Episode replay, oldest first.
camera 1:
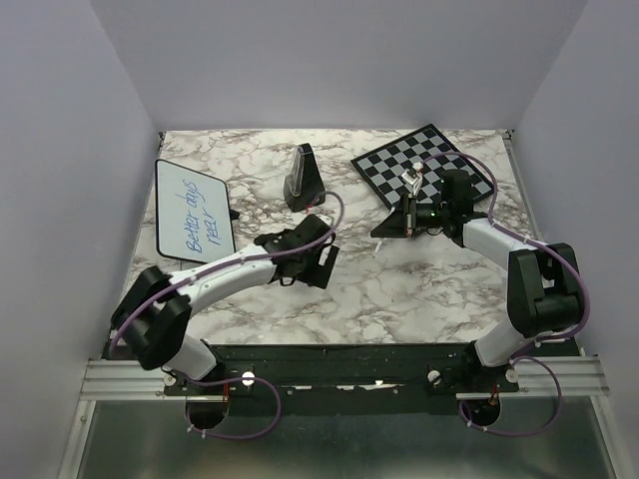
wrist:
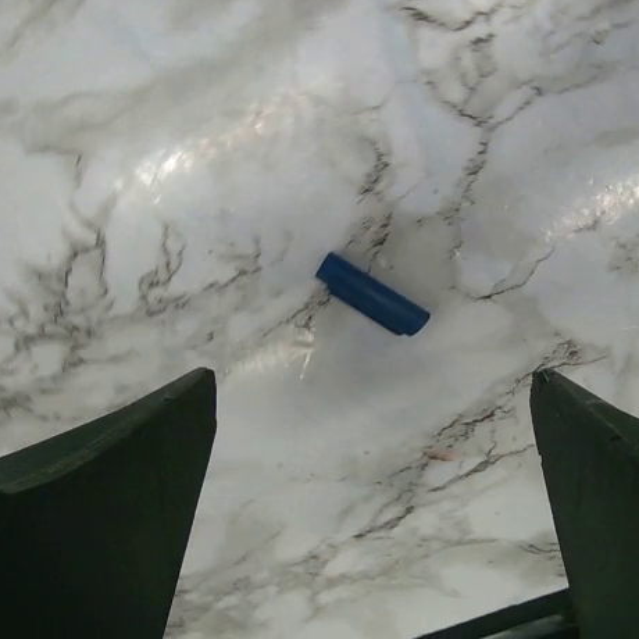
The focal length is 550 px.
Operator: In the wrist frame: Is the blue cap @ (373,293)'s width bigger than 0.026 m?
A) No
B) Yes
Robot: A
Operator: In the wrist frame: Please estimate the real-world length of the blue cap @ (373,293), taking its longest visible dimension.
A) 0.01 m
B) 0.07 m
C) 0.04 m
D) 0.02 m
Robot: C
